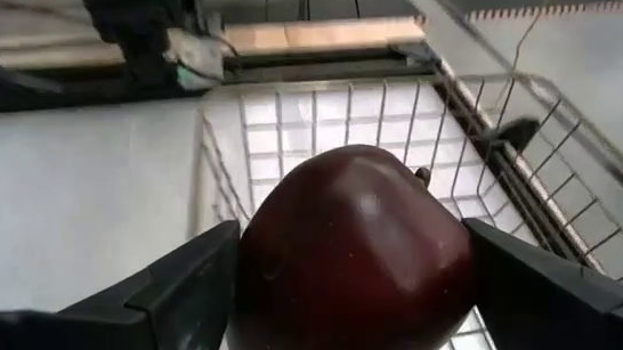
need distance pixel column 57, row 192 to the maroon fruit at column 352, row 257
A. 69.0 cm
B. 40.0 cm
B
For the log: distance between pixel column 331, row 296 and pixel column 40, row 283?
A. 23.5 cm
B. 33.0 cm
B
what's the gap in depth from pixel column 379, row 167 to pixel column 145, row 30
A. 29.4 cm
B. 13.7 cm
A
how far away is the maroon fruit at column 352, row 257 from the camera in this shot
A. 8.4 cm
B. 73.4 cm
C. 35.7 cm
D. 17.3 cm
A
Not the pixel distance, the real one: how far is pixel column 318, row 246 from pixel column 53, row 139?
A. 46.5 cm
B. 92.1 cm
A
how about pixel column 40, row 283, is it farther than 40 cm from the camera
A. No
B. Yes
A
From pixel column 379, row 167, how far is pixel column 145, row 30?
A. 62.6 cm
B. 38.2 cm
B
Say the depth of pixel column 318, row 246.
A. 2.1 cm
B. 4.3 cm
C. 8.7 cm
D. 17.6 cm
C
